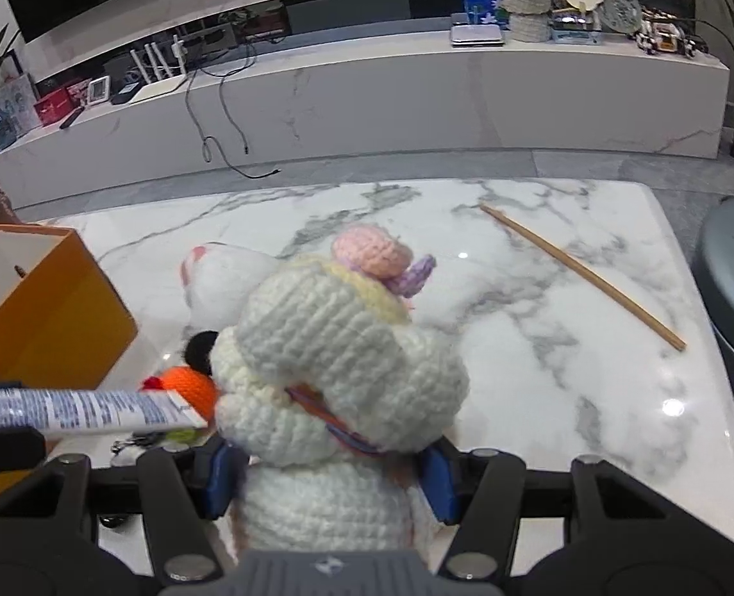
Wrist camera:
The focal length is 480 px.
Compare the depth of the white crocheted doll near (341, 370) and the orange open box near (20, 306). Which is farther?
It would be the orange open box.

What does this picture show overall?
A black gripper is at a white crocheted figure over a marble-patterned table, with an orange box, a tube and a wooden stick nearby and a long white cabinet behind.

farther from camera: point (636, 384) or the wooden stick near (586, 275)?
Probably the wooden stick near (586, 275).

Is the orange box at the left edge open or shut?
Open

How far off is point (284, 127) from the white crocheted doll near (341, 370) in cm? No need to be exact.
Estimated: 141 cm.

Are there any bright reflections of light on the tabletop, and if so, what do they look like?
Yes, small bright white spots of light reflect off the glossy tabletop.

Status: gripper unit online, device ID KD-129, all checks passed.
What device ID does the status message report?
KD-129

